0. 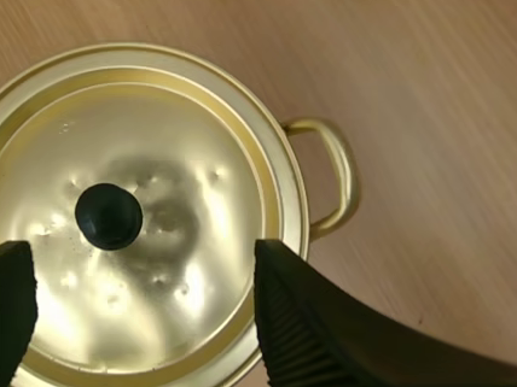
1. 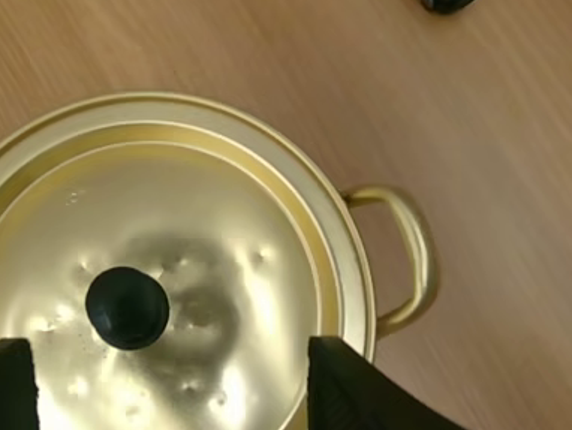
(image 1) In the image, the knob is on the left.
